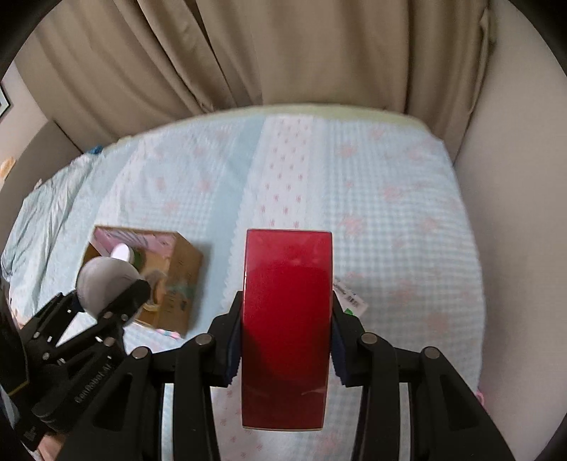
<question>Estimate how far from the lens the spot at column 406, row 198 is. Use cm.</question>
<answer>roughly 40.4 cm</answer>
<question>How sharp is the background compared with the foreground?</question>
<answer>Softer and slightly blurry</answer>
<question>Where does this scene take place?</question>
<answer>It looks like a bedroom, with a bed in front of beige curtains.</answer>
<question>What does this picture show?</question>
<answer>A black gripper holds a red rectangular object above a bed with a pale patterned cover, while another black gripper on the left holds a rounded whitish item near an open cardboard box.</answer>
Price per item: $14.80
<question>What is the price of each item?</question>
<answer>Each item costs $14.80.</answer>
